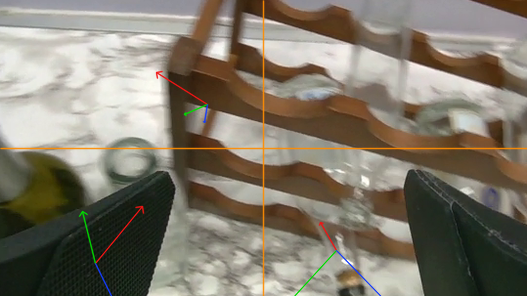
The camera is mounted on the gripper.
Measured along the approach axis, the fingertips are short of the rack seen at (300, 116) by 0.108 m.
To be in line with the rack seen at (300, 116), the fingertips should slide 0.003 m to the right.
